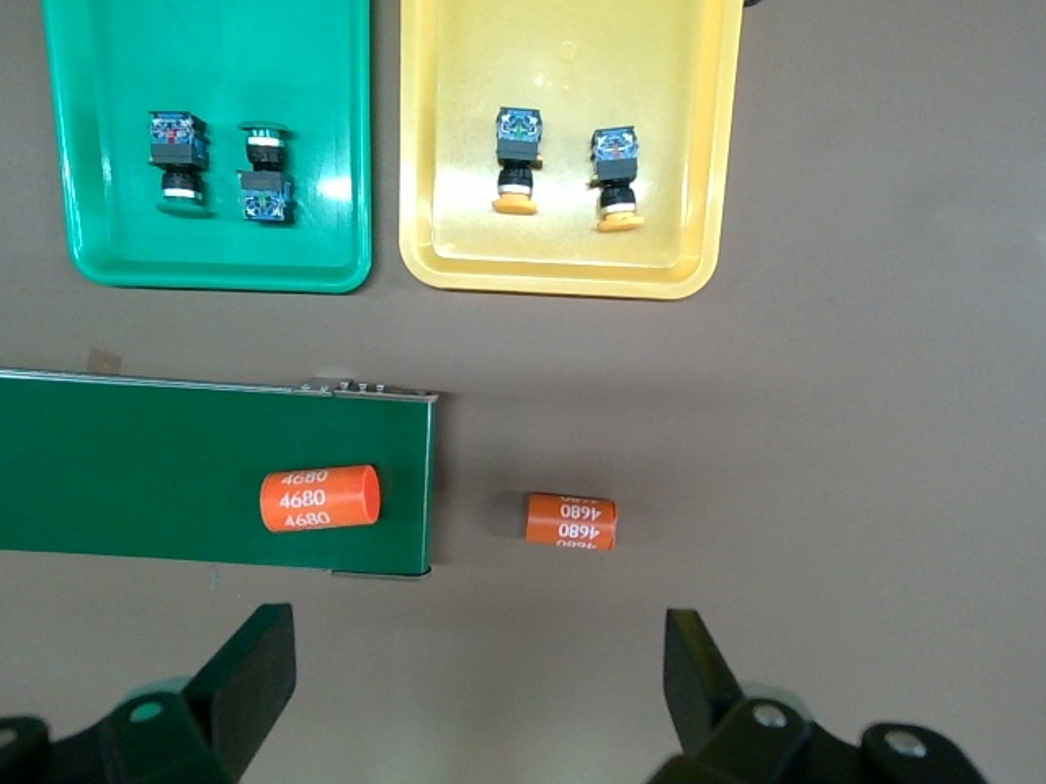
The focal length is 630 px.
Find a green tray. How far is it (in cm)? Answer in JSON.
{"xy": [231, 61], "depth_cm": 51.9}
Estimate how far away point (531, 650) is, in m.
0.622
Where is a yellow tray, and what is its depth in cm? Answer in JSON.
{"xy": [600, 64], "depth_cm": 52.0}
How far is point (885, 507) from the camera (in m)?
0.595
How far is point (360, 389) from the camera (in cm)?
51.7
